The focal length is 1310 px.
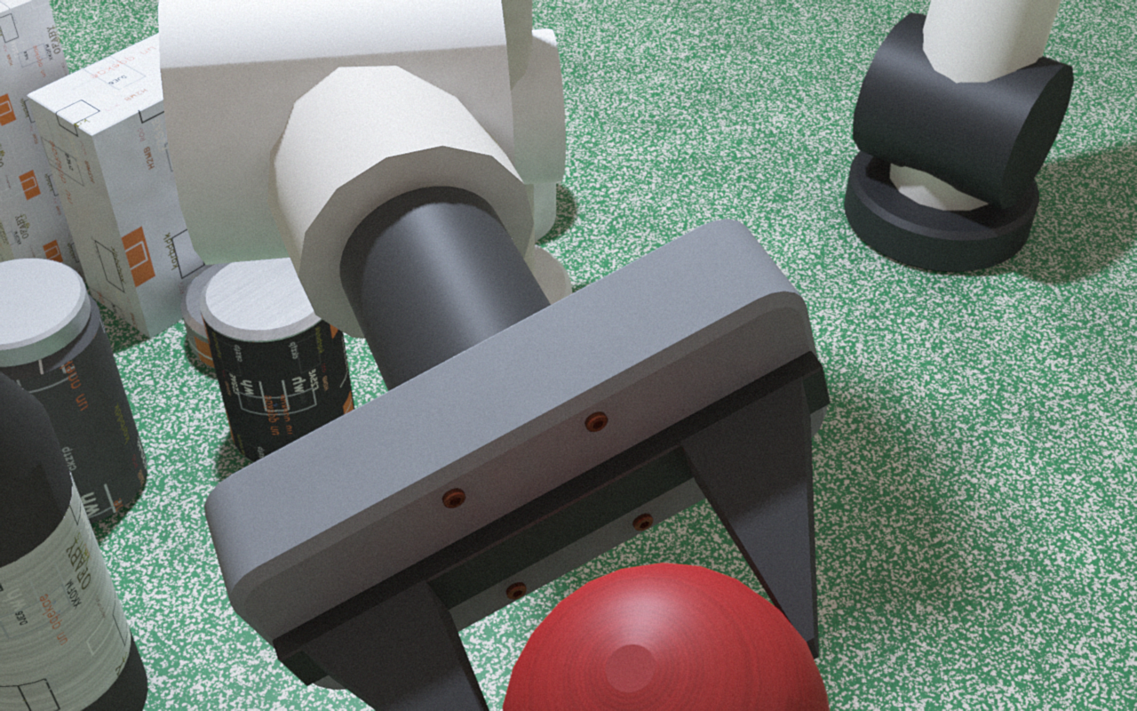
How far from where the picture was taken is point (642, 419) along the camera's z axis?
28.4cm

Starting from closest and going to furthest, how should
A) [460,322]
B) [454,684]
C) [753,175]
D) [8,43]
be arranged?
[454,684]
[460,322]
[8,43]
[753,175]

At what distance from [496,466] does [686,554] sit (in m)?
0.464

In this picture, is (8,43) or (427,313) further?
(8,43)

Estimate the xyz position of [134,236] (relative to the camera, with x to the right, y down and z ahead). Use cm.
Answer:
(-26.5, -7.2, 79.9)

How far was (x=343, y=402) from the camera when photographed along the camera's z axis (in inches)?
29.82

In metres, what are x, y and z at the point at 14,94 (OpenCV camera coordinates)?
(-0.332, -0.156, 0.784)

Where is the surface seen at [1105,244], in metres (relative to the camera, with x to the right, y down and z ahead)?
(0.380, -0.078, 0.926)

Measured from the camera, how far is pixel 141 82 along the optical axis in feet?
2.562

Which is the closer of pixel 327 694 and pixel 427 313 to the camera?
pixel 427 313

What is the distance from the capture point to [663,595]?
0.239 meters

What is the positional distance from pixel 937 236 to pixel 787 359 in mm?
628

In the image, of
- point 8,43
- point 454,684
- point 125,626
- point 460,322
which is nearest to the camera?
point 454,684

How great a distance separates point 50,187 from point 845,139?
580mm

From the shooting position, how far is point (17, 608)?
54.6cm

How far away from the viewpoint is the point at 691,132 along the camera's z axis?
1.026 meters

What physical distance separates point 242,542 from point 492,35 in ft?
0.531

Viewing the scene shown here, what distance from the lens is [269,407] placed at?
0.726m

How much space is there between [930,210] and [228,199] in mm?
635

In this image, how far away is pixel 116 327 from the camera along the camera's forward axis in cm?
85.7

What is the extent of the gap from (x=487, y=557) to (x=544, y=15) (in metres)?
0.940

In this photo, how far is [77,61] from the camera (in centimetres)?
109.8

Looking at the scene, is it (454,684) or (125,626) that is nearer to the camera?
(454,684)
